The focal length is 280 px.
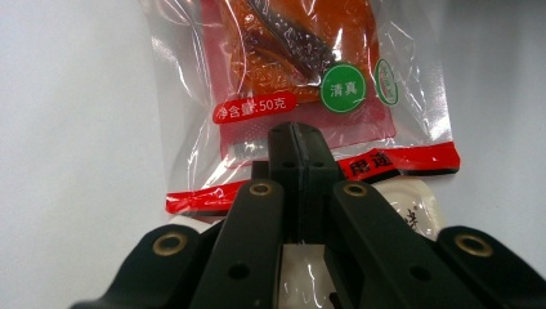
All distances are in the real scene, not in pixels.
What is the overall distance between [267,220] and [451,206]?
86 mm

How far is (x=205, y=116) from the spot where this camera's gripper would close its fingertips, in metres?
0.044

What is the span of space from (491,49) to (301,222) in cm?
13.5

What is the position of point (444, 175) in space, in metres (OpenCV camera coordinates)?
(0.070, 0.009, 0.112)

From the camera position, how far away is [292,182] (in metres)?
0.081

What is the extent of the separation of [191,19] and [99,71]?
47mm

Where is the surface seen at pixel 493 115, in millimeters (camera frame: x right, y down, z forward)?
(101, -17, 125)

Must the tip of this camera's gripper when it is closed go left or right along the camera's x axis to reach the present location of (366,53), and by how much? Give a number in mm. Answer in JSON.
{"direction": "right", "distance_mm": 28}

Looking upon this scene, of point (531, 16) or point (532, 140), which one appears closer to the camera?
point (532, 140)

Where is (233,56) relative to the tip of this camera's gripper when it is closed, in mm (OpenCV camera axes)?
(-26, -46, 0)

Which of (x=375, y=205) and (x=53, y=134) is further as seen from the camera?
(x=53, y=134)

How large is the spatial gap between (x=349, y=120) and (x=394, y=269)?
0.230ft

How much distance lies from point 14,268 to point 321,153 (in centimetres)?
11.3

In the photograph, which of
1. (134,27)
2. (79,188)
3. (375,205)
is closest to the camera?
(375,205)

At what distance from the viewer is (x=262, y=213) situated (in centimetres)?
6.6

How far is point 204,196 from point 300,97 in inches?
2.06

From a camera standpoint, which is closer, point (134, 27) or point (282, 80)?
point (282, 80)

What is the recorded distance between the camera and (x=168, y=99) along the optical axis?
116 mm

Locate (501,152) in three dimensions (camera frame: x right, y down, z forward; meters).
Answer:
(0.099, -0.001, 0.119)

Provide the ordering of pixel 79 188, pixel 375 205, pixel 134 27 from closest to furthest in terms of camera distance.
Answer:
pixel 375 205
pixel 79 188
pixel 134 27

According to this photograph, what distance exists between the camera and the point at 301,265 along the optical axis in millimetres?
87

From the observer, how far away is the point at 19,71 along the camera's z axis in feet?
0.402

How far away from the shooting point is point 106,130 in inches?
4.52

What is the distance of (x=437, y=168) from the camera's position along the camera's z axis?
10.6 centimetres

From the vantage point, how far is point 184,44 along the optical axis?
0.122m

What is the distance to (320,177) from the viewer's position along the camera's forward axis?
3.16 inches

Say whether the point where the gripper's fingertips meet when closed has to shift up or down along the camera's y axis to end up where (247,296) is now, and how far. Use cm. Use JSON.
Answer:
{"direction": "down", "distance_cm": 1.7}
